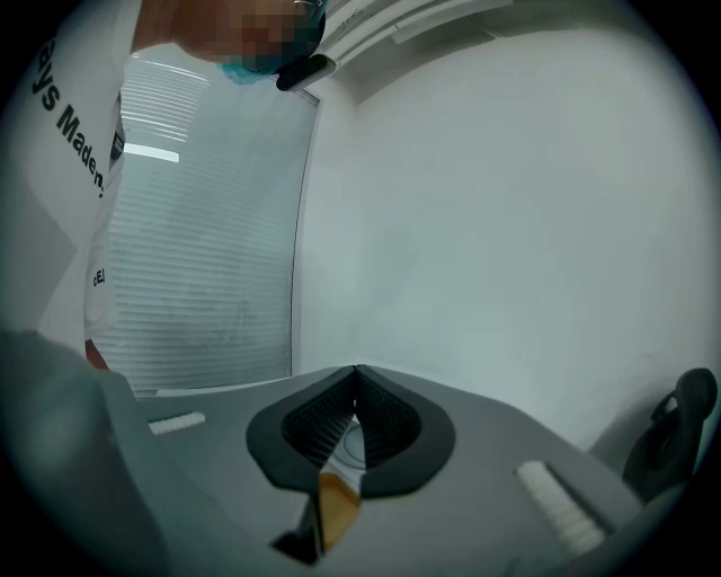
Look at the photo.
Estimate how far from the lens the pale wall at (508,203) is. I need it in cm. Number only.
39.1
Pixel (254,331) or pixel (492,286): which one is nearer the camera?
pixel (492,286)
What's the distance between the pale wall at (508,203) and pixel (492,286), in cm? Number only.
26.5
